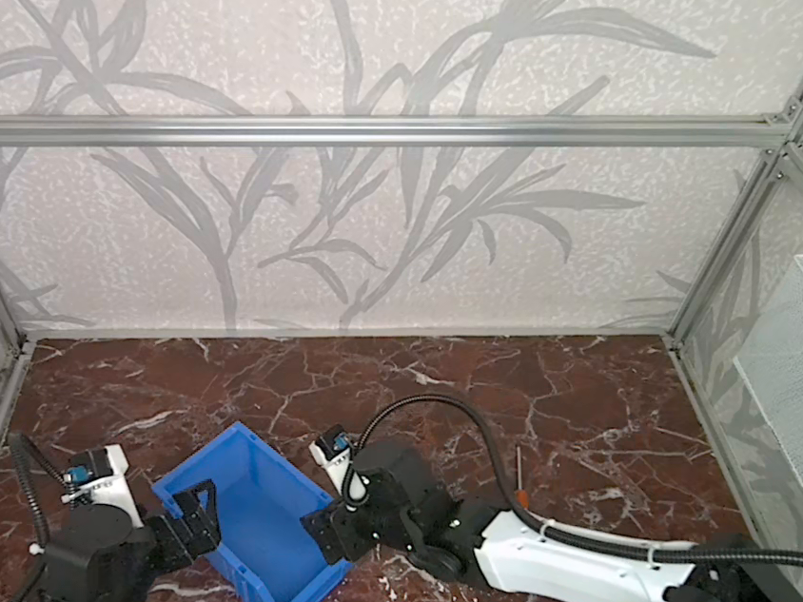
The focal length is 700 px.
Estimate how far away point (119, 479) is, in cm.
68.3
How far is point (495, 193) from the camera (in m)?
1.075
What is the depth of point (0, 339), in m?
1.237
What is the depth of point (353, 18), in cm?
87.4
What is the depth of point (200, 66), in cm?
91.6
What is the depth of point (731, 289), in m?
1.148
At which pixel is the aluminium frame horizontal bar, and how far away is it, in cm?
(725, 131), 95.6 cm
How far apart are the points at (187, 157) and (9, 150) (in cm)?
25.3
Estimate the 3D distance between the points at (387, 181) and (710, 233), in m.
0.532
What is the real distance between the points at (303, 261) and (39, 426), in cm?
50.4
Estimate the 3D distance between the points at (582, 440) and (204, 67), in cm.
77.6
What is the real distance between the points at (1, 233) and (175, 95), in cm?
38.0
